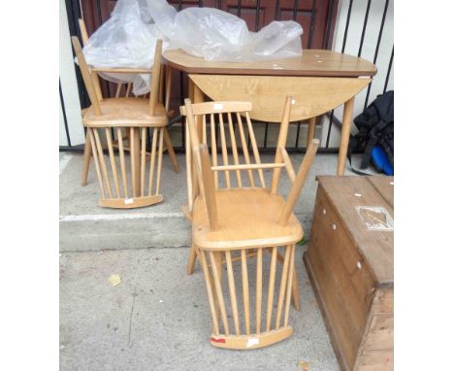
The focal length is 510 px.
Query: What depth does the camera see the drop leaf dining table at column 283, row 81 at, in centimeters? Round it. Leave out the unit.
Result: 248
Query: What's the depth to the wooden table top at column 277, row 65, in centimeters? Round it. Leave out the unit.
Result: 255
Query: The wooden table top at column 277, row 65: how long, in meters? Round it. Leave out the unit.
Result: 1.03
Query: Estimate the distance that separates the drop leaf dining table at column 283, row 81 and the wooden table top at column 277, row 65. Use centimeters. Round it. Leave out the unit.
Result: 12
